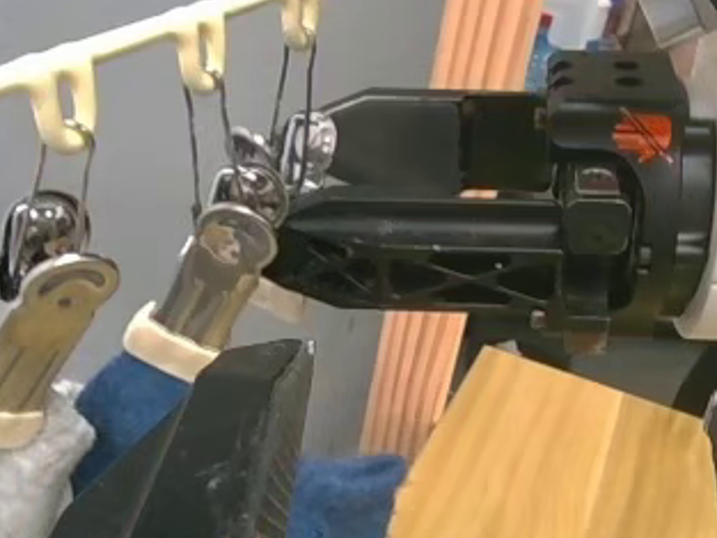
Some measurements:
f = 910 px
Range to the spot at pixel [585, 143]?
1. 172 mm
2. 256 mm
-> 1
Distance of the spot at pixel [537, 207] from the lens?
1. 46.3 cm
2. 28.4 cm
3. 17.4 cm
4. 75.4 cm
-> 3
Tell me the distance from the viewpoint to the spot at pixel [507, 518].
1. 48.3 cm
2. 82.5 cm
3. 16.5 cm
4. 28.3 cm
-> 1
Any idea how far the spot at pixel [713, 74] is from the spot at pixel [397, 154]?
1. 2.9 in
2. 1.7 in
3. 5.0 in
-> 1
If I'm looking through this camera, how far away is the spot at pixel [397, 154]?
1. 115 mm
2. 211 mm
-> 2
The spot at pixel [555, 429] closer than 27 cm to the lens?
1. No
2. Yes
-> 1
